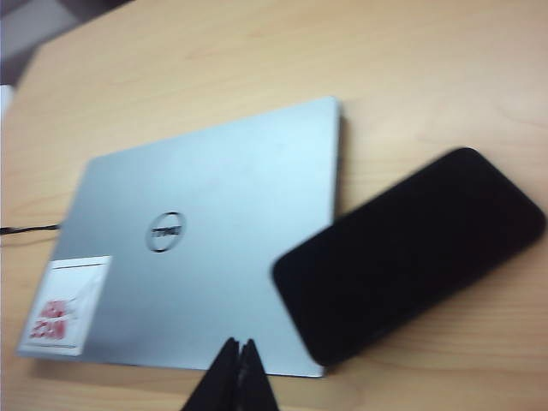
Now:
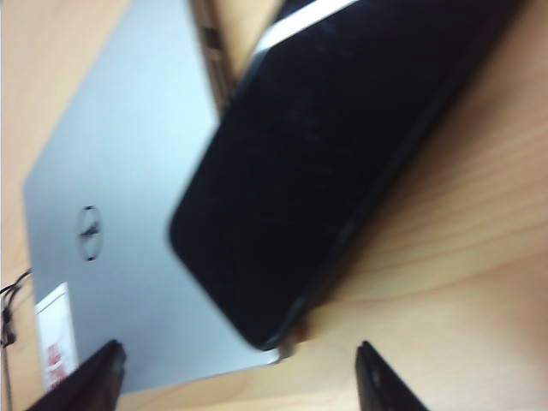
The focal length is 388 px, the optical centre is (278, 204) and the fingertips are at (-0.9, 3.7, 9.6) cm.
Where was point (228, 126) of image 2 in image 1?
[342, 226]
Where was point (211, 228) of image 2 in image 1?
[311, 278]
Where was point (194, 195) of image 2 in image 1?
[305, 252]
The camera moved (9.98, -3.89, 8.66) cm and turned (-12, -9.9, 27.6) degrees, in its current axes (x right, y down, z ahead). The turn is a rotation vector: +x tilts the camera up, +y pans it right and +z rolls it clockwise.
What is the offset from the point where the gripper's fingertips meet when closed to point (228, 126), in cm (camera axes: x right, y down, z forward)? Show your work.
Same point in image 1: (342, 226)
Lens distortion: small
With the camera's turn undone = (342, 226) rotated by (12, 9.9, -27.6) degrees = (396, 95)
Parallax in x = 396 − 228 = 168 px
Pixels from centre = 396 − 278 = 118 px
Depth = (focal length × move right − pixels from centre × move ahead) ÷ parallax = (388 × 9.98 − 118 × 8.66) ÷ 168 = (3872.24 − 1021.88) ÷ 168 = 2850.36 ÷ 168 = 17.0 cm
Right of the camera = (x − centre x) × depth ÷ focal length = (228 − 278) × 17.0 ÷ 388 = -2.2 cm
Down from the camera = (y − centre y) × depth ÷ focal length = (126 − 204) × 17.0 ÷ 388 = -3.4 cm
From the fingertips = (right, down, depth) − fingertips = (-2.2, -3.4, 17.0) − (-0.9, 3.7, 9.6) = (-1.3, -7.1, 7.4) cm
Between the fingers? no
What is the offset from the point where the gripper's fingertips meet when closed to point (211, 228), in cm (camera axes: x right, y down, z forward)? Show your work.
Same point in image 1: (311, 278)
Lens distortion: small
With the camera's turn undone = (311, 278) rotated by (12, 9.9, -27.6) degrees = (389, 160)
Parallax in x = 389 − 211 = 178 px
Pixels from centre = 389 − 278 = 111 px
Depth = (focal length × move right − pixels from centre × move ahead) ÷ parallax = (388 × 9.98 − 111 × 8.66) ÷ 178 = (3872.24 − 961.26) ÷ 178 = 2910.98 ÷ 178 = 16.4 cm
Right of the camera = (x − centre x) × depth ÷ focal length = (211 − 278) × 16.4 ÷ 388 = -2.8 cm
Down from the camera = (y − centre y) × depth ÷ focal length = (228 − 204) × 16.4 ÷ 388 = 1.0 cm
From the fingertips = (right, down, depth) − fingertips = (-2.8, 1.0, 16.4) − (-0.9, 3.7, 9.6) = (-1.9, -2.7, 6.8) cm
Between the fingers? no
